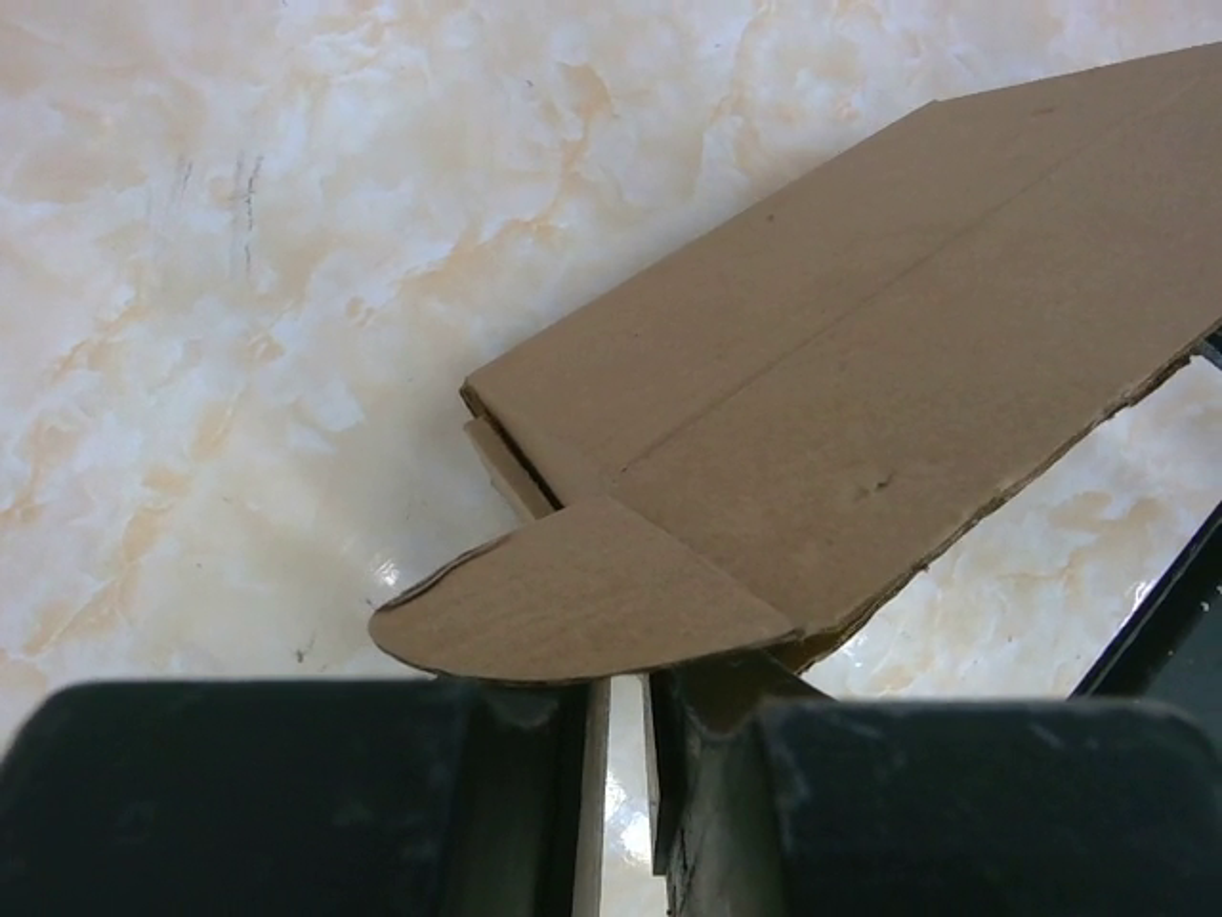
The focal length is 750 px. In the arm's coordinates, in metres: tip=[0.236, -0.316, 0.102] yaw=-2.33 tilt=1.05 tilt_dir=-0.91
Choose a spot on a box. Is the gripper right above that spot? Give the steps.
Box: pixel (760, 430)
Going straight down, the gripper lands at: (625, 555)
Error right in the picture ≈ 0.014 m
Error up in the picture ≈ 0.019 m
Picture right, in the arm's axes = (cos(yaw), sin(yaw)) = (cos(-2.33), sin(-2.33)) = (-0.688, -0.725)
Picture up, in the arm's axes = (-sin(yaw), cos(yaw)) = (0.725, -0.688)
Move = error right × picture right + error up × picture up = 0.014 × (-0.688, -0.725) + 0.019 × (0.725, -0.688) = (0.004, -0.023) m
Goal = tip + move = (0.236, -0.316) + (0.004, -0.023) = (0.240, -0.339) m
Length of the move = √(0.004² + (-0.023)²) = 0.023 m
Lined up (within 0.02 m)? 0.023 ≥ 0.02, so no
